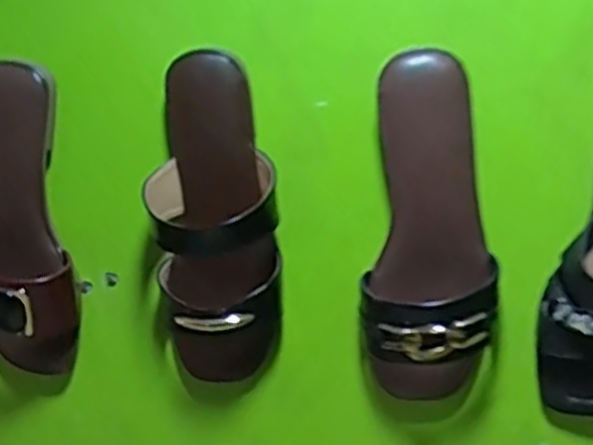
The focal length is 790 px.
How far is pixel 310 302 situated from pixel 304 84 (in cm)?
16.0

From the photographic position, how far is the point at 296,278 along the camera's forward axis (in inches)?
22.53

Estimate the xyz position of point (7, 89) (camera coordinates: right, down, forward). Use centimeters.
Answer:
(-19.1, -8.8, 51.7)

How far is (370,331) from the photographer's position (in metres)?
0.548

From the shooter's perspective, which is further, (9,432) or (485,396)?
(9,432)

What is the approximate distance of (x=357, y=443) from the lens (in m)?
0.617

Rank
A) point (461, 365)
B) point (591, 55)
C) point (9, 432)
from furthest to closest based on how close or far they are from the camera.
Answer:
point (9, 432), point (461, 365), point (591, 55)

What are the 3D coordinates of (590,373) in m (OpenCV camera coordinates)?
(0.198, 0.102, 0.546)

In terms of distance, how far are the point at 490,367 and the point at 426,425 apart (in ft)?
0.220

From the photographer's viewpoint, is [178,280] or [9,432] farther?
[9,432]

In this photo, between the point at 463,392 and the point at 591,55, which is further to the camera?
the point at 463,392

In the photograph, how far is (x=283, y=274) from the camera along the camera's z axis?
56.3 cm

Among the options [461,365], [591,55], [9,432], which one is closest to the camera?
[591,55]

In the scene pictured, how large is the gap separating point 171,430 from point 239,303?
153mm

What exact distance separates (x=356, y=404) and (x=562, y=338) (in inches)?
6.34

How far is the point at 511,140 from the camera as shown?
524mm

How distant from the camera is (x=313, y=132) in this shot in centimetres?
54.4

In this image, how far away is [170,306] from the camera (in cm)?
56.0

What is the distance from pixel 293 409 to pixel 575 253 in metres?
0.239

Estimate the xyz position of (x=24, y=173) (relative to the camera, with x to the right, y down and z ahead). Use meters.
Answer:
(-0.195, -0.035, 0.561)

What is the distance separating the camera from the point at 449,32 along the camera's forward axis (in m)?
0.508

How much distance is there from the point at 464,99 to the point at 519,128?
1.61 inches

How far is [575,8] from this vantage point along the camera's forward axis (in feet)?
1.662
